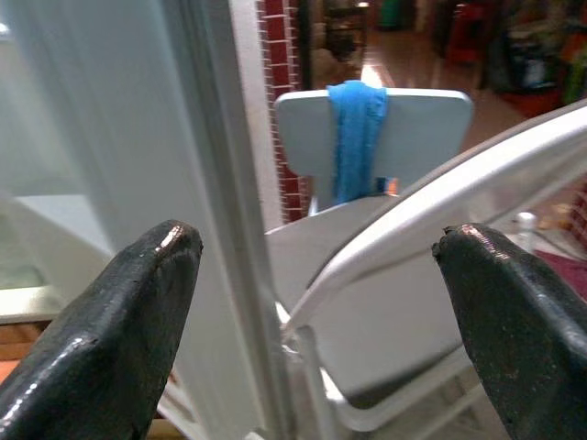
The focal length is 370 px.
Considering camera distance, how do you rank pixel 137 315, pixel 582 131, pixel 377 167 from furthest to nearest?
pixel 377 167
pixel 582 131
pixel 137 315

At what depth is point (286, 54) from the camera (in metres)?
0.904

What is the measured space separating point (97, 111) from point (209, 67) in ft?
0.262

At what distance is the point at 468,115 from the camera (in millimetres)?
699

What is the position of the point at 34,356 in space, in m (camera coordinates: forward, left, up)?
(0.057, 0.040, -0.021)

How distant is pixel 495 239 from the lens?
83mm

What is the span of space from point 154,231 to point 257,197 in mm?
214

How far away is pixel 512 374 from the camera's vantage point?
0.072 metres

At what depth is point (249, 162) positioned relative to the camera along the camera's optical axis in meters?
0.281

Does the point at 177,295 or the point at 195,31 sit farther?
the point at 195,31

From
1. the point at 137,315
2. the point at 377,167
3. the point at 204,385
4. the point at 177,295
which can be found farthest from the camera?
the point at 377,167

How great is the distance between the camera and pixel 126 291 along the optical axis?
66mm

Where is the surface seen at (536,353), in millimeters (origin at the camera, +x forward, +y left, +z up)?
(64, -42, -24)

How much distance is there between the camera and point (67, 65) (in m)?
0.222

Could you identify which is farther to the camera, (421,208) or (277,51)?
(277,51)

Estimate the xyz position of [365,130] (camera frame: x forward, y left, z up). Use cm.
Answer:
(71.8, -13.9, 16.6)

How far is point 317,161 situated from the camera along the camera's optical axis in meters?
0.818

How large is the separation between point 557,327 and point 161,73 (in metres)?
0.236

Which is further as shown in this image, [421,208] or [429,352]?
[429,352]

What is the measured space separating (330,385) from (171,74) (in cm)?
38.2

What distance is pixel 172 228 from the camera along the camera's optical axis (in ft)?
0.292
